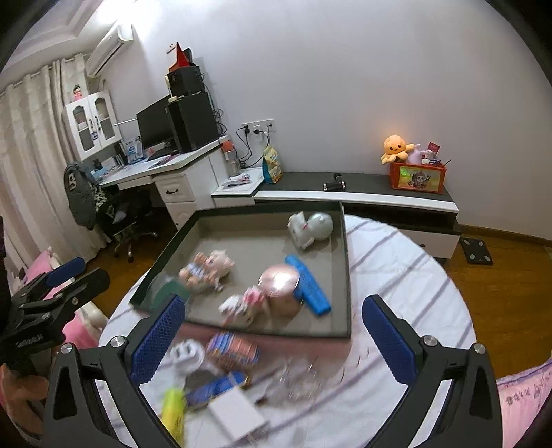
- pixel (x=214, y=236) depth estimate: 16.3 inches
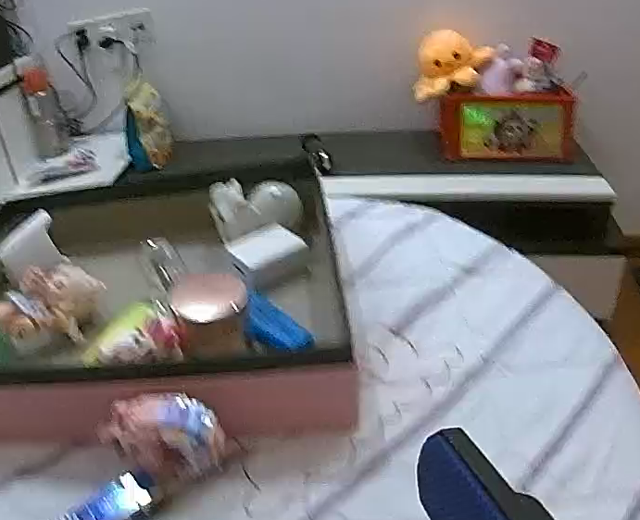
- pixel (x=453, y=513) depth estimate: 3.8 inches
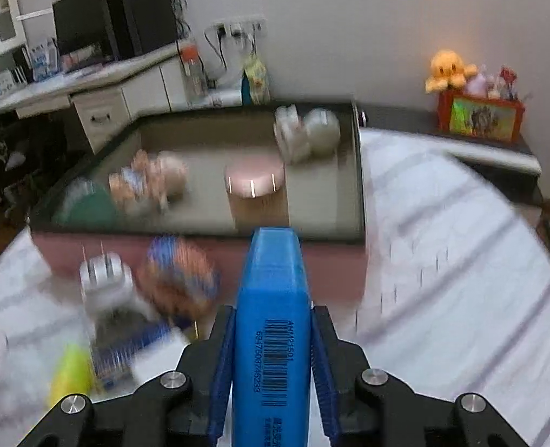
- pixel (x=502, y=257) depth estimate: 8.7 inches
